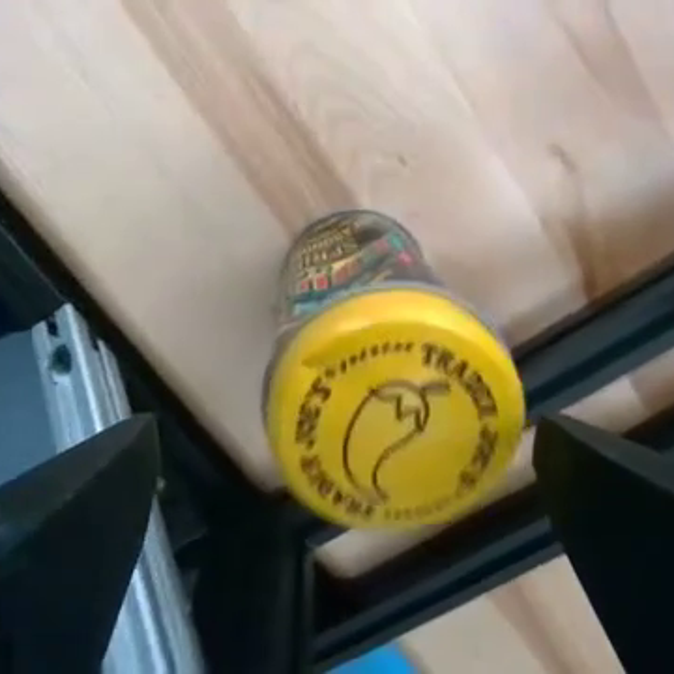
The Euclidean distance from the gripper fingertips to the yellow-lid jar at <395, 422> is 0.8 cm.
